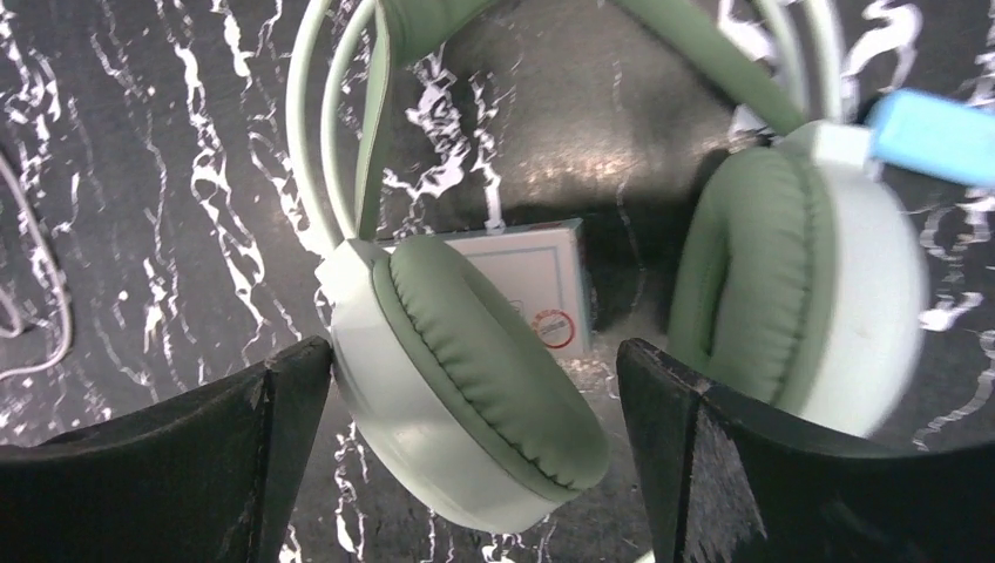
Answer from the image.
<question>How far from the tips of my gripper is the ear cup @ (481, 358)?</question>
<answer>2.2 centimeters.</answer>
